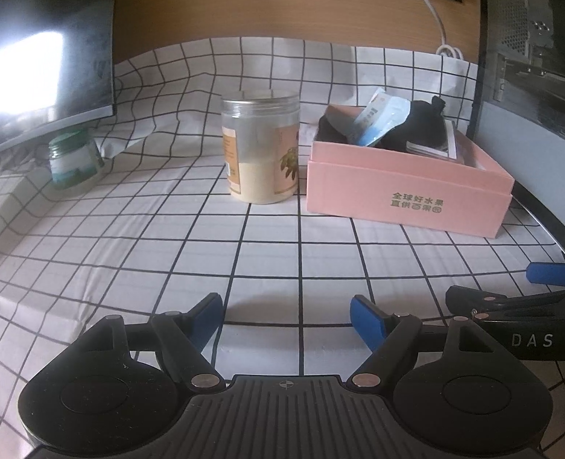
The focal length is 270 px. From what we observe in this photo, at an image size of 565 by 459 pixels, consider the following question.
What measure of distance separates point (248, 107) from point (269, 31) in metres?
0.252

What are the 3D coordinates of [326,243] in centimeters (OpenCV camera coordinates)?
(3.3, 1.1, 20.7)

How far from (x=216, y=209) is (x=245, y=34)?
0.301 m

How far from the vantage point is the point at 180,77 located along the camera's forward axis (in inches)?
14.40

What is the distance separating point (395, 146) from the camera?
0.255m

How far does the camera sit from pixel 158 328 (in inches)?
3.18

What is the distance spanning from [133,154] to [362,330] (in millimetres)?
385

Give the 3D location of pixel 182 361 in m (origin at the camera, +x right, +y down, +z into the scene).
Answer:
(-0.028, 0.036, 0.066)

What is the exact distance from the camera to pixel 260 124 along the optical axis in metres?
0.209

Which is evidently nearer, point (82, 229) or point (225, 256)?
point (225, 256)

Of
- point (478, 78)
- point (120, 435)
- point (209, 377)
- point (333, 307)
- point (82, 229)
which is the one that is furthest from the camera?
point (478, 78)

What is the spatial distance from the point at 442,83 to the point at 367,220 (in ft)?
0.975

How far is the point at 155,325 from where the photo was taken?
0.083 m

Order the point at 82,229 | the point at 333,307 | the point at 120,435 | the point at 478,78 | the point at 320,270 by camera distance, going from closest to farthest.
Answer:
1. the point at 120,435
2. the point at 333,307
3. the point at 320,270
4. the point at 82,229
5. the point at 478,78

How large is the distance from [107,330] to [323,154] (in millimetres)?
188

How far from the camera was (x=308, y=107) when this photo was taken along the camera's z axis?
0.393 meters

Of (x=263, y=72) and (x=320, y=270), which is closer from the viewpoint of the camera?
(x=320, y=270)

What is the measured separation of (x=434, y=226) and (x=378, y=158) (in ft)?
0.277

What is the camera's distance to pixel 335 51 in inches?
13.57

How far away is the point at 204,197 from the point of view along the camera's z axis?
0.268 m

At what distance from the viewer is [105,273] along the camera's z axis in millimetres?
179

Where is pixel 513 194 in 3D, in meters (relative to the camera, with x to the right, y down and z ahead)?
(0.299, -0.046, 0.258)

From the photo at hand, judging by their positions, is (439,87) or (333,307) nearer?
(333,307)
